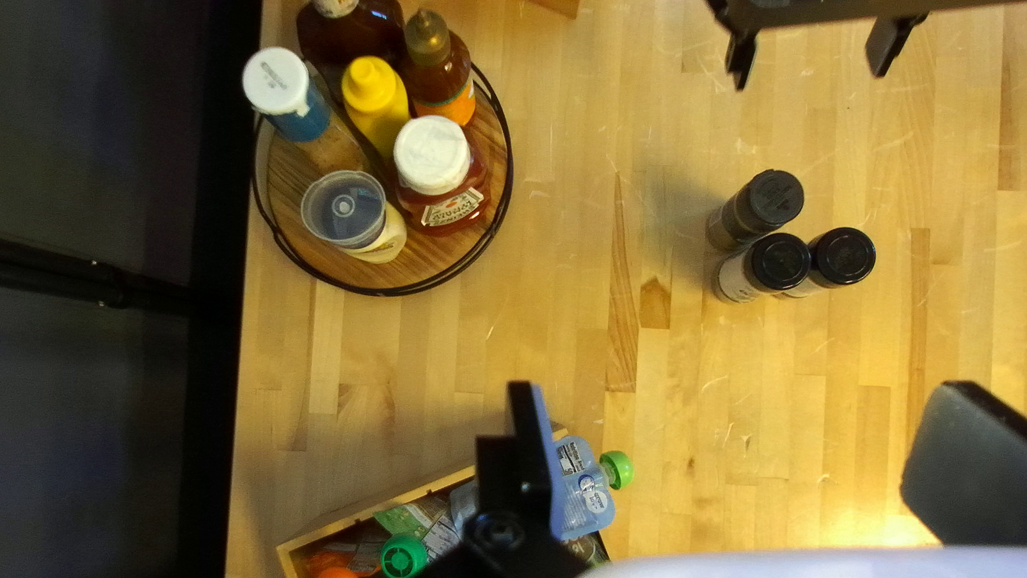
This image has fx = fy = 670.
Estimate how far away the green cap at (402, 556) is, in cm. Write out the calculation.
Actual size ≈ 3.6 cm
Endpoints: (385, 574), (419, 540)
Size in the image = √((419 - 385)² + (574 - 540)²) = 48 px
Distance from the camera = focal length × actual size / size in the image = 670 × 3.6 / 48 = 50.2 cm
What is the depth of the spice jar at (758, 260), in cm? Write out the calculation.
Actual size ≈ 4.1 cm
Endpoints: (753, 242), (768, 293)
Size in the image = √((768 - 753)² + (293 - 242)²) = 53 px
Distance from the camera = focal length × actual size / size in the image = 670 × 4.1 / 53 = 51.8 cm
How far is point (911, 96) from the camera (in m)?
0.613
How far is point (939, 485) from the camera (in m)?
0.141
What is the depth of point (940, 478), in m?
0.140
